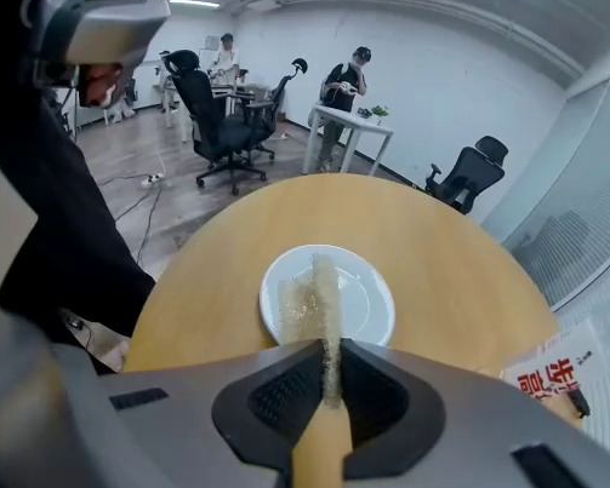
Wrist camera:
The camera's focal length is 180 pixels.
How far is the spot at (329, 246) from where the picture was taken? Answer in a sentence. The spot at (329, 246) lies at roughly 0.25 metres from the camera.
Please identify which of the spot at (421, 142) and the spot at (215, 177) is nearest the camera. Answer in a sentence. Of the spot at (421, 142) and the spot at (215, 177), the lower depth value goes to the spot at (215, 177).
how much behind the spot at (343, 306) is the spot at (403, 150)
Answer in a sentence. How much farther the spot at (403, 150) is than the spot at (343, 306) from the camera: 2.35 metres.
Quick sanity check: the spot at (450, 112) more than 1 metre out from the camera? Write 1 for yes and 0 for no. 1
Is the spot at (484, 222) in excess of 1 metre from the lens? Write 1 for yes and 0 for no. 1
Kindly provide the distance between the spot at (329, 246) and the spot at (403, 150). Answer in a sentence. Between the spot at (329, 246) and the spot at (403, 150), the distance is 3.17 metres.
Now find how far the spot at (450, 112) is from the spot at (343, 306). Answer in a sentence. The spot at (343, 306) and the spot at (450, 112) sit about 3.25 metres from each other.
